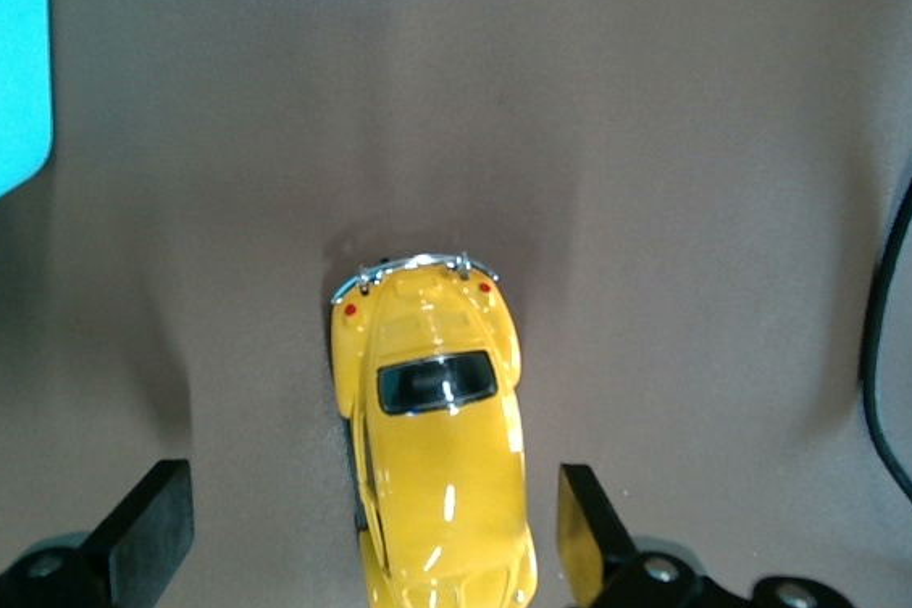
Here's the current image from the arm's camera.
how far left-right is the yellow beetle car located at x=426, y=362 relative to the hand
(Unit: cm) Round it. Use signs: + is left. -1
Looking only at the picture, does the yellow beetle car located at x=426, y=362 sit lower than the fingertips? no
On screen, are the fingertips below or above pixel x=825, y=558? above
